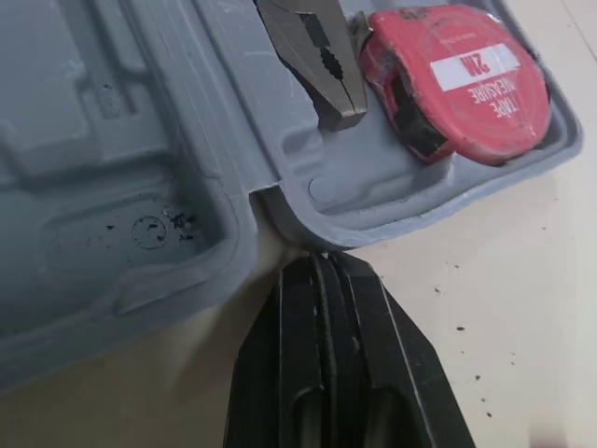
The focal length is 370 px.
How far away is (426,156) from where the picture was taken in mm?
111

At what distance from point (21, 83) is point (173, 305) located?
0.055m

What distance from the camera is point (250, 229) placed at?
73mm

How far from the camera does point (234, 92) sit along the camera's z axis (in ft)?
0.291

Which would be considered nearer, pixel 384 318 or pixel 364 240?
pixel 384 318

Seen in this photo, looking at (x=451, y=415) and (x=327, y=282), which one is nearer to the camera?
(x=451, y=415)

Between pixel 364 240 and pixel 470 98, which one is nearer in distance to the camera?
pixel 364 240

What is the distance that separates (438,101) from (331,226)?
2.07 inches

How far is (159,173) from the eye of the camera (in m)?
0.080

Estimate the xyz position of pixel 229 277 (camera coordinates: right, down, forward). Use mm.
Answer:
(-13, 10, 68)

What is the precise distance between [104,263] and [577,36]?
0.256 m

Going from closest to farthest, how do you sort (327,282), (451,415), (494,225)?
(451,415), (327,282), (494,225)

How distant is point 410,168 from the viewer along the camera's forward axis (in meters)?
0.110

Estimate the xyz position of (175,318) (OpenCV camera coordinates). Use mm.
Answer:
(-22, 17, 64)

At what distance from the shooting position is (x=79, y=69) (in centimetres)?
7.8

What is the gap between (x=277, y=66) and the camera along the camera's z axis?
96 mm

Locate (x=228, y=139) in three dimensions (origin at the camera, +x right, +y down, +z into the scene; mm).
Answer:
(-16, -19, 81)

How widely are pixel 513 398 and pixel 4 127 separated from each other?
0.143 m

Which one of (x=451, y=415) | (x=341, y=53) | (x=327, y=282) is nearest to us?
(x=451, y=415)

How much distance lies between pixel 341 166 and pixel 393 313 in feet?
0.154

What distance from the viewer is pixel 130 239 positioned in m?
0.077

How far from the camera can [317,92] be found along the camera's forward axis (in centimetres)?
10.1
